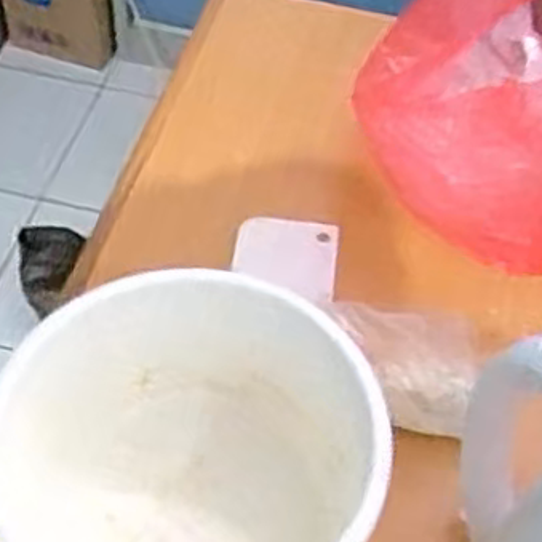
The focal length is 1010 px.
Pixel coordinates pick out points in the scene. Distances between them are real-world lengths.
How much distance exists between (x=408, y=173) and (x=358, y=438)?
0.695 ft

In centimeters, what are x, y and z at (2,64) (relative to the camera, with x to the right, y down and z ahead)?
(-55.5, -42.6, 210.2)

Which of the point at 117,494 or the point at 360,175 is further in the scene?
the point at 360,175

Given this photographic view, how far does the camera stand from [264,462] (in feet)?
2.044

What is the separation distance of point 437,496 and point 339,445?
8.5 centimetres

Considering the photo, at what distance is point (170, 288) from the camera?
1.915ft

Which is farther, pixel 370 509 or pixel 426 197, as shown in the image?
pixel 426 197

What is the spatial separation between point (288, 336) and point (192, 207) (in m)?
0.240

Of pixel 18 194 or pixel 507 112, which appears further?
pixel 18 194

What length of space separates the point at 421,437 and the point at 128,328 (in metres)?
0.210

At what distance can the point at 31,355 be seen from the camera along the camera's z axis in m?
0.566

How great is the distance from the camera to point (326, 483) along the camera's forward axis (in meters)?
0.609

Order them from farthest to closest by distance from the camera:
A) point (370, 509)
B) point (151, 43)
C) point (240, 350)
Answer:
point (151, 43)
point (240, 350)
point (370, 509)

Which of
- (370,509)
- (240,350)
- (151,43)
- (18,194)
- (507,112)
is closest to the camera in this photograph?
(370,509)

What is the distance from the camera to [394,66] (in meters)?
0.781

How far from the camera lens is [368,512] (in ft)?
1.648

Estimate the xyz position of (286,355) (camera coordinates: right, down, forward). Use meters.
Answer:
(0.009, 0.050, 0.593)

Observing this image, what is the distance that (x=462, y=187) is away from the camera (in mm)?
711

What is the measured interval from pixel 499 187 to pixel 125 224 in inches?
11.33

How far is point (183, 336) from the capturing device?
23.85 inches

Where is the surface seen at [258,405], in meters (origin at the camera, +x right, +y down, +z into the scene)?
(-0.008, 0.082, 0.620)

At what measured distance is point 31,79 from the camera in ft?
6.877

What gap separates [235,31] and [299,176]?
245 mm
